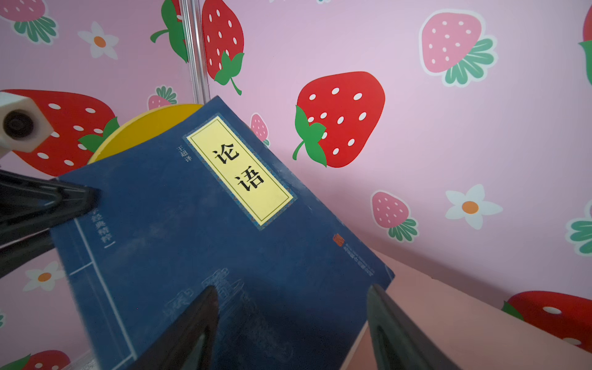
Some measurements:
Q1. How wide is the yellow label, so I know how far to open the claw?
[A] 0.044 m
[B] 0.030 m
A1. B

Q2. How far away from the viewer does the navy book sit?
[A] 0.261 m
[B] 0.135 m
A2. B

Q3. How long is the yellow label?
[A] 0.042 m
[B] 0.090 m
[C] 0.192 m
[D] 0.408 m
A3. B

